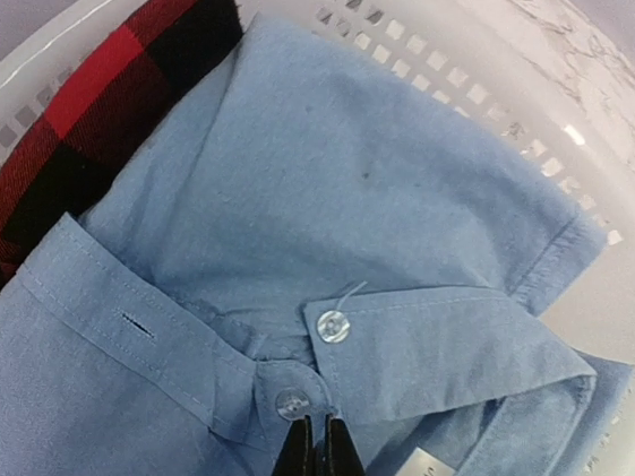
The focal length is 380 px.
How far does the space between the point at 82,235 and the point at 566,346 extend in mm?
182

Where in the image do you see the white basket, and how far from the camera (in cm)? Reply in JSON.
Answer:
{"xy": [422, 39], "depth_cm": 12.9}

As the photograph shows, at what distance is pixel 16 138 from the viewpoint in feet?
0.348

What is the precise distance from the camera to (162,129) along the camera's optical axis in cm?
13.2

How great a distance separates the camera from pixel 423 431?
0.443ft

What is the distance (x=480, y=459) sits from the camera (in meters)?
0.120

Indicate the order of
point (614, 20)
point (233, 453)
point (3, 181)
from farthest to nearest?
point (614, 20) → point (233, 453) → point (3, 181)

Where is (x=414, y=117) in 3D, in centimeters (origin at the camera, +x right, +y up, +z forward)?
(3.7, 4.6, 13.7)

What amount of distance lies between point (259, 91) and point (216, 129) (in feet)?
0.071

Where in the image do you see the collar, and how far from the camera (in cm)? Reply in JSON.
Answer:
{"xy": [434, 349], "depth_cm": 13.4}

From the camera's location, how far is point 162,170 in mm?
131

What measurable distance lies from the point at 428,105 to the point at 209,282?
10.5cm

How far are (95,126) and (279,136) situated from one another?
65 millimetres

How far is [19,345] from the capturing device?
0.329ft

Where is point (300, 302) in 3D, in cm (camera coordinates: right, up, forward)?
(-0.6, -2.4, 13.8)

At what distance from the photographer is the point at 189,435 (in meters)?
0.116

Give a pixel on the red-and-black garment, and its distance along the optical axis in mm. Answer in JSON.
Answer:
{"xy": [60, 140], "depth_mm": 100}

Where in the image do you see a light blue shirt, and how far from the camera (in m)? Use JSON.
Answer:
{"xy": [343, 185], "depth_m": 0.139}

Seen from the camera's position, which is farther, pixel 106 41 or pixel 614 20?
pixel 614 20

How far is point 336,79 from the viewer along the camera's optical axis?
0.452ft

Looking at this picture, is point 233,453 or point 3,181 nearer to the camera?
point 3,181
